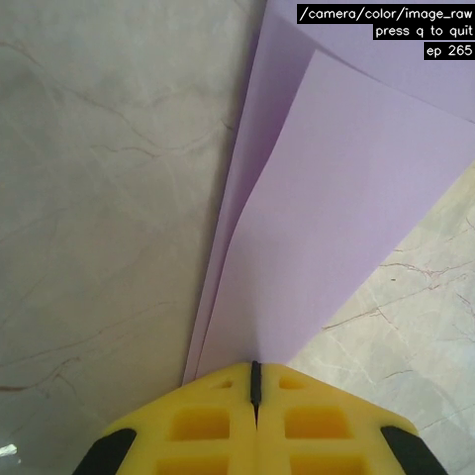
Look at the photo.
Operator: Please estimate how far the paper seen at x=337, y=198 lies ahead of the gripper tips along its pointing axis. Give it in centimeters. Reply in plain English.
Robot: Approx. 1.7 cm.
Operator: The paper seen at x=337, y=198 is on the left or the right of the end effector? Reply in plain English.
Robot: Pretty sure it's right.
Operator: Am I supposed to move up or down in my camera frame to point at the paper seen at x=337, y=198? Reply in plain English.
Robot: Up in the wrist-cam view.
